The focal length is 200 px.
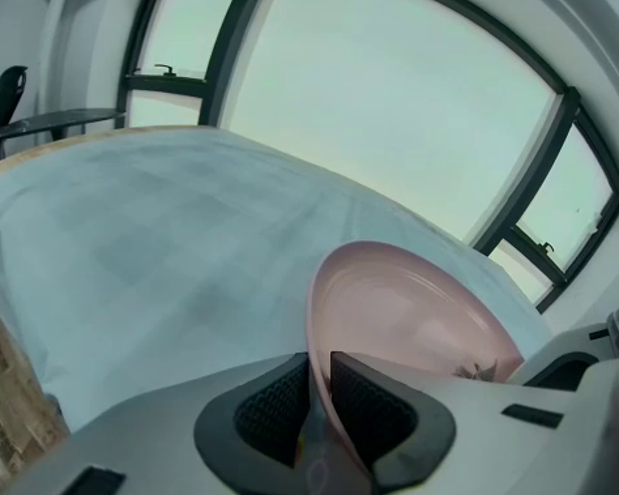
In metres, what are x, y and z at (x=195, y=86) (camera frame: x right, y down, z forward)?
(-0.646, -0.894, 0.850)

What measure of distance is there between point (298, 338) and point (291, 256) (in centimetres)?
8.4

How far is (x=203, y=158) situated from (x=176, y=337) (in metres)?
0.343

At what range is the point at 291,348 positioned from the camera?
0.374ft

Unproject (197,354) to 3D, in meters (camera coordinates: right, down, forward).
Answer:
(-0.060, 0.056, 0.090)

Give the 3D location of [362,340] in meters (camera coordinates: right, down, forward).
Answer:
(0.039, 0.070, 0.136)

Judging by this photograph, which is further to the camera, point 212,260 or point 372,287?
point 372,287

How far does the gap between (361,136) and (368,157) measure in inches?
4.18

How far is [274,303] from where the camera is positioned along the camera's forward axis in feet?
0.450

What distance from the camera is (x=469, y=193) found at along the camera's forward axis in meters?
0.811

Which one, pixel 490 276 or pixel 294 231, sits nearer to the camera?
pixel 294 231

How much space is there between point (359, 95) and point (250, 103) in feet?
1.842

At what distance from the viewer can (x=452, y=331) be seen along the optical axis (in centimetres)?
17.0

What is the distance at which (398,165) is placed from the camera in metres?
0.858

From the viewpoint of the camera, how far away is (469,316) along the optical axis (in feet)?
0.597

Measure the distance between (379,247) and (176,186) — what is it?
0.251m

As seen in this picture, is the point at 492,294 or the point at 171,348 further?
the point at 492,294

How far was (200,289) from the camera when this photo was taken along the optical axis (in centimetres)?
12.2

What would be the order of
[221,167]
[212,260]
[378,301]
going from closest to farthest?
[212,260] → [378,301] → [221,167]

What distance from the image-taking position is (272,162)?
0.471 metres

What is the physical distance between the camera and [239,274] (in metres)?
0.146

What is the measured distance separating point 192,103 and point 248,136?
42.2 centimetres

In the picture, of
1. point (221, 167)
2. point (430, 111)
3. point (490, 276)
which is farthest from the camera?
point (430, 111)
